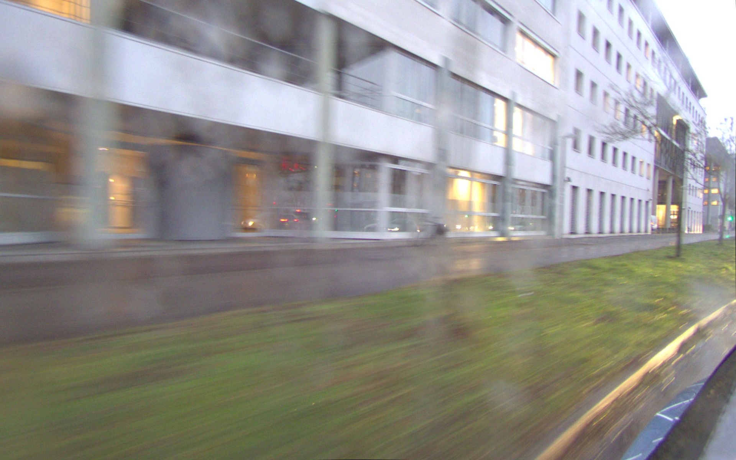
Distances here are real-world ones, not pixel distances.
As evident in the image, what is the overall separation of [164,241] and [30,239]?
2.60m

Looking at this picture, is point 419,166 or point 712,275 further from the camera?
point 419,166

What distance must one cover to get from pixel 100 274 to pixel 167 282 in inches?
49.7

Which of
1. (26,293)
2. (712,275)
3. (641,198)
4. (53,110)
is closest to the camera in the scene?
(26,293)

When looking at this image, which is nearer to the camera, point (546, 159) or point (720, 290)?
point (720, 290)

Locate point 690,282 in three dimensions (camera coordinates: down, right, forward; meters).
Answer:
(1.20, 7.19, 8.34)

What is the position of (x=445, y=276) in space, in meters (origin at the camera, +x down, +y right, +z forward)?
(0.81, 1.37, 6.33)

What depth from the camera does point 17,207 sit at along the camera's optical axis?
812 cm

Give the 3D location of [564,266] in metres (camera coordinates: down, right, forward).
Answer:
(0.91, 4.61, 8.71)

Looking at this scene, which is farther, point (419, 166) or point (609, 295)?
point (419, 166)

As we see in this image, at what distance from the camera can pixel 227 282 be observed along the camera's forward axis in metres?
5.40

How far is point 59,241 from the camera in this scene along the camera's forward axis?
838 centimetres

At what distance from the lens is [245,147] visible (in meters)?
12.3

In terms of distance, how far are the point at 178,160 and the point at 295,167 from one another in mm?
8741

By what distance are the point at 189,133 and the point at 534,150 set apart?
16.8 m

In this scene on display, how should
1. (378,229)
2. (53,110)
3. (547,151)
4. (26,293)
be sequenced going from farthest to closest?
(547,151) > (378,229) > (53,110) > (26,293)

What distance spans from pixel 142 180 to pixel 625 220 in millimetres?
34912

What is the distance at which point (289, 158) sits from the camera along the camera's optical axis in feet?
52.5

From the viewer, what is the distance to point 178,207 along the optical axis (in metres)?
10.2

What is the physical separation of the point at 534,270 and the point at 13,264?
9.47 meters

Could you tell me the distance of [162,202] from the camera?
1032cm

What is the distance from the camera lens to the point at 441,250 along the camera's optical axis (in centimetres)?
1149

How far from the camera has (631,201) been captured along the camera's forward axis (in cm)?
3184
